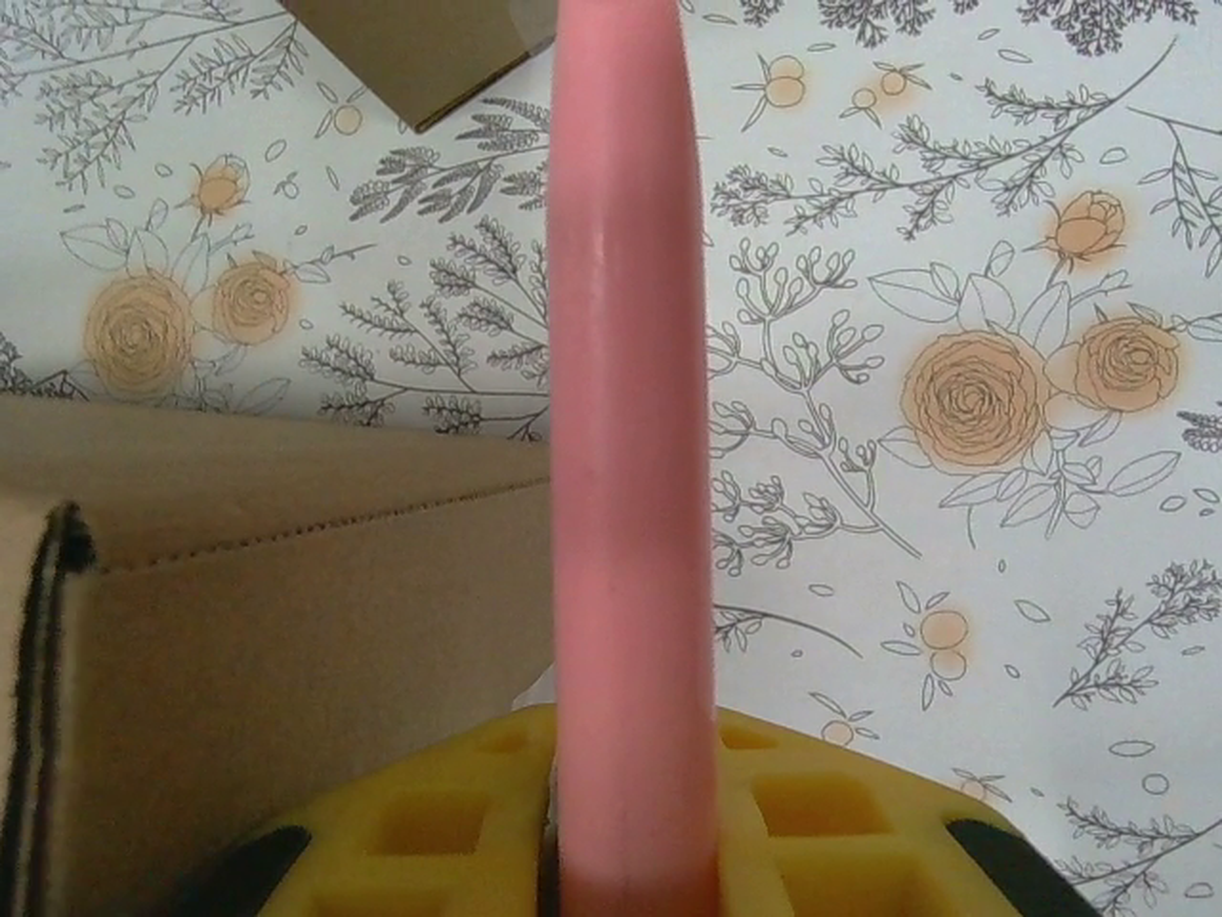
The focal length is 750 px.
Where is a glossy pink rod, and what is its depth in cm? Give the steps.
Position in the image: (625, 249)
Endpoints: (554, 459), (706, 457)
Span in pixels = √((706 − 554)² + (459 − 457)²) = 152 px
True span ≈ 1.1 cm
Depth = focal length × true span ÷ span in pixels = 750 × 1.1 ÷ 152 = 5.4 cm
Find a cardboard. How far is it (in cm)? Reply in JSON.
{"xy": [252, 610], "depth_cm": 6.3}
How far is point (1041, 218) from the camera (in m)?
0.206
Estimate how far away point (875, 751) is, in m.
0.213
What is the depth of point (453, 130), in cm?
22.9
